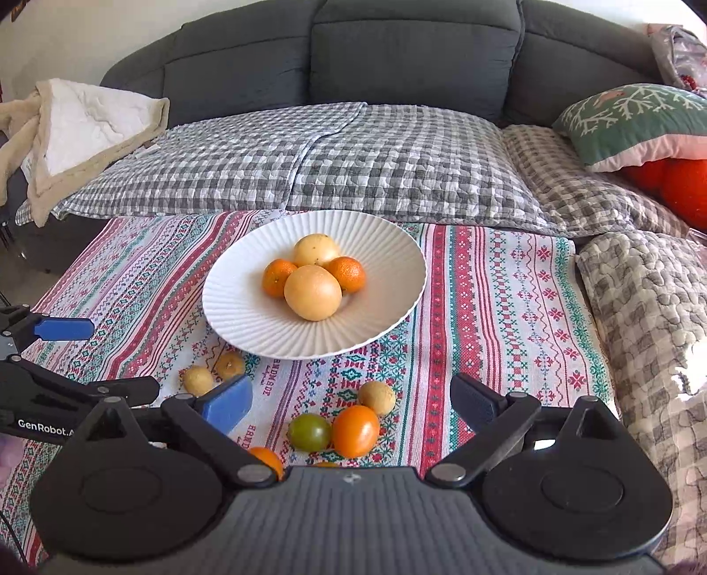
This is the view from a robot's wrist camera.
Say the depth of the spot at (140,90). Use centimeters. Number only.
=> 89
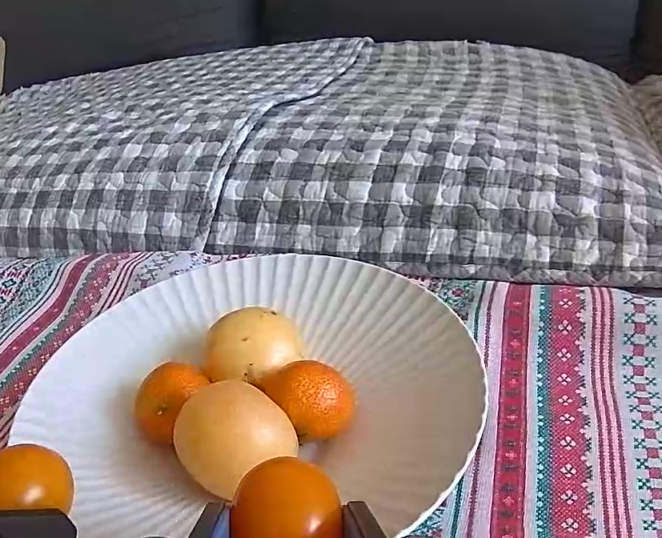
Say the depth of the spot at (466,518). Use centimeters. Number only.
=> 22
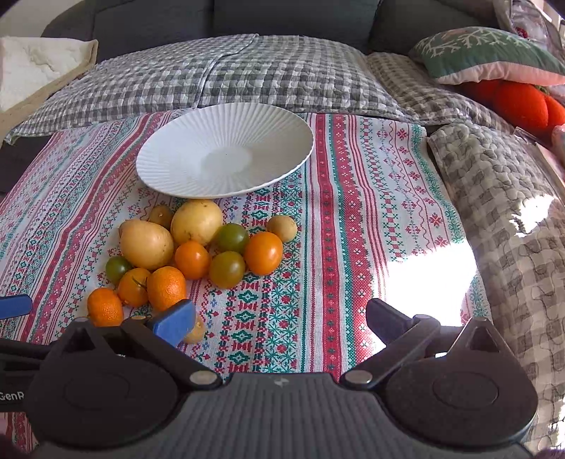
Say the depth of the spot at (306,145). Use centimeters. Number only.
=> 28
